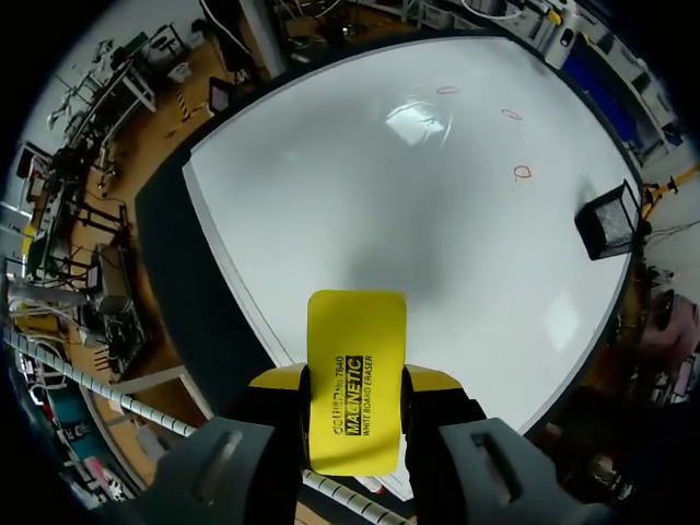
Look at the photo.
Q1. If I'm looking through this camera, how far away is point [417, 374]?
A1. 0.088 m

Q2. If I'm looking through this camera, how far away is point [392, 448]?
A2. 0.086 m

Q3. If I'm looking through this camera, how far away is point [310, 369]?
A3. 0.095 m

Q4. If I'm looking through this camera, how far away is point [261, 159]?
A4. 0.238 m

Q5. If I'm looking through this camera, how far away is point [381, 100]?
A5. 0.244 m

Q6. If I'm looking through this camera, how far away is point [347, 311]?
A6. 0.102 m

